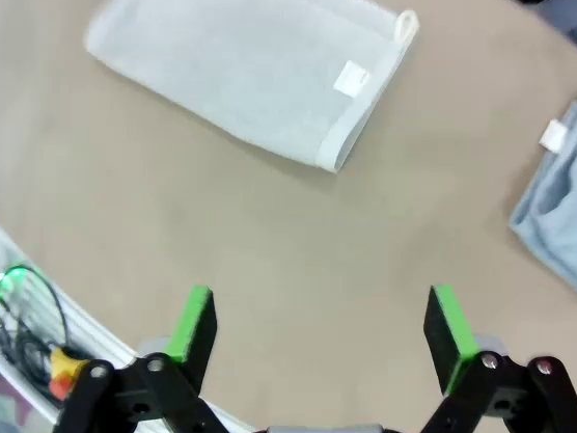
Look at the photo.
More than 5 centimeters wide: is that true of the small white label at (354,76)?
no
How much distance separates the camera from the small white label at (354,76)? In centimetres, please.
36.2 centimeters
